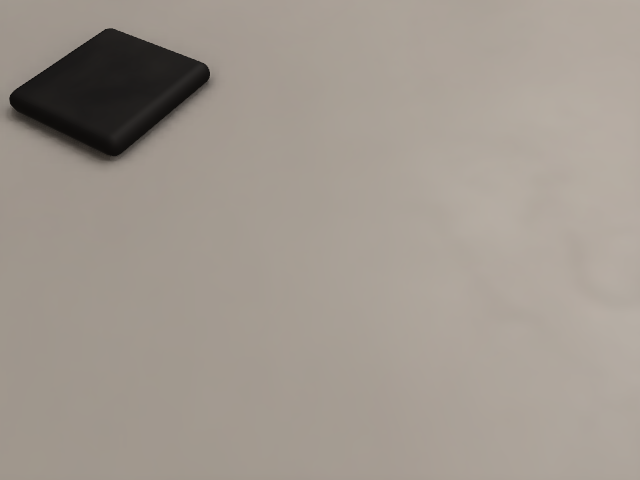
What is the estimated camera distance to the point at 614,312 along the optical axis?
14.8 centimetres

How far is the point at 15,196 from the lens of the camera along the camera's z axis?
178mm

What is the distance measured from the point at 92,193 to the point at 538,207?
5.11 inches

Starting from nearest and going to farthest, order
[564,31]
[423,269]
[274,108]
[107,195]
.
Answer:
[423,269]
[107,195]
[274,108]
[564,31]

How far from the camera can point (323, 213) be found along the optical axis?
171mm

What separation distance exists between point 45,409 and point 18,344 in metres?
0.020

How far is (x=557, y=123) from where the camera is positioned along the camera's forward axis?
0.192 metres

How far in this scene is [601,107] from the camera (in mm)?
197

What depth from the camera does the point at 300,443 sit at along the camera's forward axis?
0.129 metres

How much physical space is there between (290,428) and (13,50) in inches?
7.23

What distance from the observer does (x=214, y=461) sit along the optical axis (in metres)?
0.127

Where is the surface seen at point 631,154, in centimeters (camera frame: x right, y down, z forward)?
(9.5, -2.6, 18.2)

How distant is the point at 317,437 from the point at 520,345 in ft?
0.174

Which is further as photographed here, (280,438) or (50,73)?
(50,73)

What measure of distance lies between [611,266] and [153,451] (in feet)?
0.399

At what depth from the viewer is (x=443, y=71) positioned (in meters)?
0.211

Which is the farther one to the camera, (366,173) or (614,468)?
(366,173)

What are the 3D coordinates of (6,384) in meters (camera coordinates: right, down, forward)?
(-0.073, 0.034, 0.140)

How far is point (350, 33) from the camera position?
0.228 m

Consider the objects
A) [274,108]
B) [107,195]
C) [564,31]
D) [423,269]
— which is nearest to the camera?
[423,269]

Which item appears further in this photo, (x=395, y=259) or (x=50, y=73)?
(x=50, y=73)

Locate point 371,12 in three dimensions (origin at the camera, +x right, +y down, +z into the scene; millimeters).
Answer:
(20, -90, 237)
